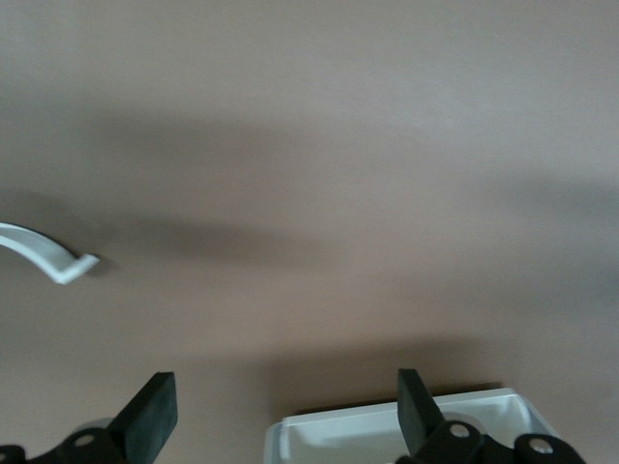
Operator: What's the fingertip-to-target distance if the target is the white curved clip at (50, 256)?
1. 26.1 cm
2. 13.6 cm
Robot: 1. 26.1 cm
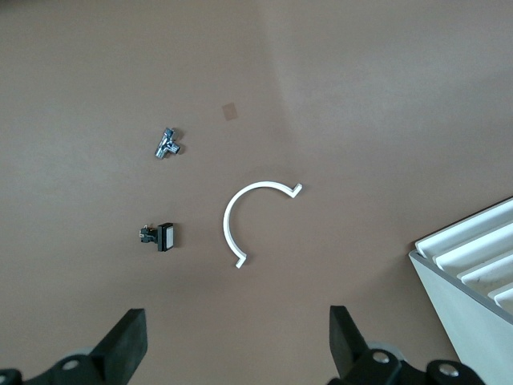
Operator: What's the fingertip-to-target distance if the target is the white curved clip at (273, 184)?
1. 43.3 cm
2. 82.6 cm
3. 22.7 cm
Robot: 1. 43.3 cm
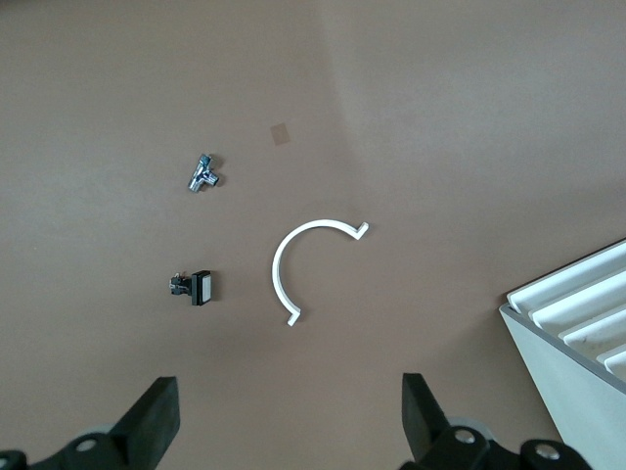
Operator: What's the fingertip-to-target distance if the target is the white curved clip at (334, 224)?
1. 24.7 cm
2. 43.1 cm
3. 8.1 cm
4. 14.1 cm
Robot: 2. 43.1 cm
